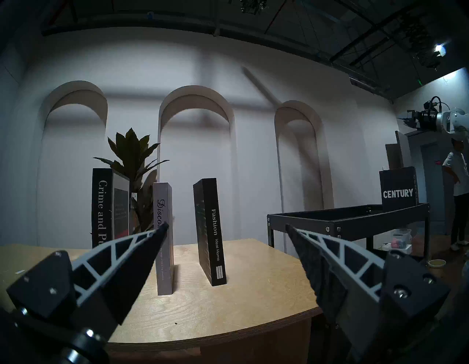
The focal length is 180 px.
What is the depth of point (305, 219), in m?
0.518
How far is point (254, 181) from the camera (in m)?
1.892
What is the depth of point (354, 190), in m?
2.299
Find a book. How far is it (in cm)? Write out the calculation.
Position in the image: (162, 188)
Edges: (162, 182), (165, 294)
Apparent size = sqrt((165 - 162)^2 + (294 - 182)^2) = 112 px
Real size: about 23.8 cm
Depth = focal length * real size / apparent size = 180 * 23.8 / 112 = 38.2 cm
